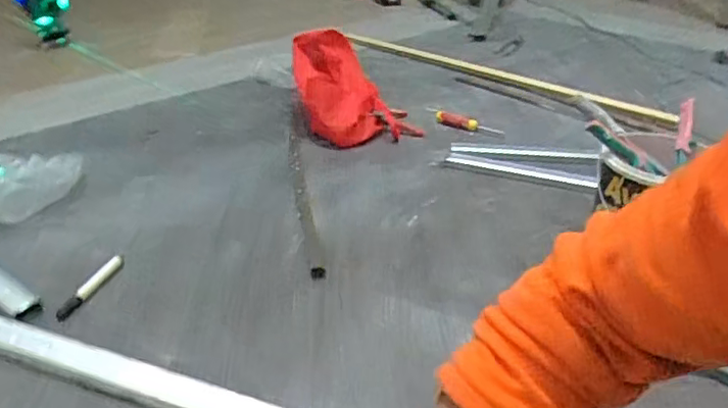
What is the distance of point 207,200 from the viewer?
3.624 feet

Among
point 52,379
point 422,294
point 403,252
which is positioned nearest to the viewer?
point 52,379

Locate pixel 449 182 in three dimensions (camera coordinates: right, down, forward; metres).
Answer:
(0.174, -0.045, 1.226)

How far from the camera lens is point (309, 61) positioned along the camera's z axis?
1.50 m

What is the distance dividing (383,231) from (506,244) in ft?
0.73

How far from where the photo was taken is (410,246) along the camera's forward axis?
3.486 feet

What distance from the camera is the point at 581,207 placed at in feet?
3.76

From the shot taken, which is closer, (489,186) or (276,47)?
(489,186)

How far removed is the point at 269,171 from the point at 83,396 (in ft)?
1.87

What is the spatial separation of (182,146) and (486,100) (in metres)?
0.84

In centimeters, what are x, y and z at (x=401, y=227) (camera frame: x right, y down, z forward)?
(6.9, 4.3, 109.7)

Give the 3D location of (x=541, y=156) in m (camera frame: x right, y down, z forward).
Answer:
(0.393, -0.105, 1.331)

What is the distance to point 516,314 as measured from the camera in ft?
1.23

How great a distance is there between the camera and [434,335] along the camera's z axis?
2.752 ft

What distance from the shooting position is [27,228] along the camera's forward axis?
1.03 metres

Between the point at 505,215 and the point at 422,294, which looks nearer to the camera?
the point at 422,294

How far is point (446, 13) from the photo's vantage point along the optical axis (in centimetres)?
246.6

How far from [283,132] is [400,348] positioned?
27.80 inches

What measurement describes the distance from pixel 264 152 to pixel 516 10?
1.12 m

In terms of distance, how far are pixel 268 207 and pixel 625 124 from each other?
3.120 feet

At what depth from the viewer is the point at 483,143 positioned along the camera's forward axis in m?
1.41

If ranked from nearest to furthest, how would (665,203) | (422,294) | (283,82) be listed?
(665,203), (422,294), (283,82)

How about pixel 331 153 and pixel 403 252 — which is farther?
pixel 331 153
